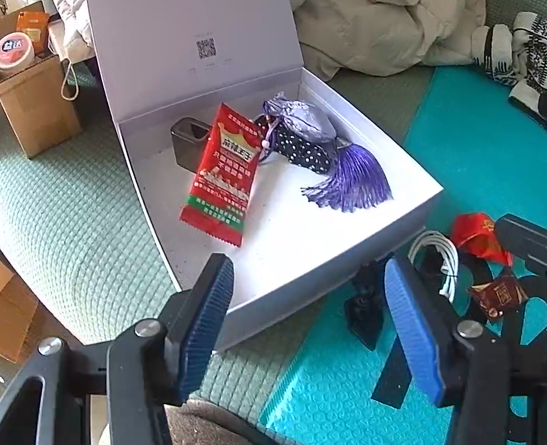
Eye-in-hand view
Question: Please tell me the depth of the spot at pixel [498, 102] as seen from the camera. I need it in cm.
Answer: 55.2 cm

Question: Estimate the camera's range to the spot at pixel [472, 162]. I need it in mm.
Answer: 455 mm

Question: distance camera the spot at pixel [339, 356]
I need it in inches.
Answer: 11.9 in

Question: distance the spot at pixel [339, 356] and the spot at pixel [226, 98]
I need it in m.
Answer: 0.338 m

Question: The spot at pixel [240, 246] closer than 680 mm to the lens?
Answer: yes

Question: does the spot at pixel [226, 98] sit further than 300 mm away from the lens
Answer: yes

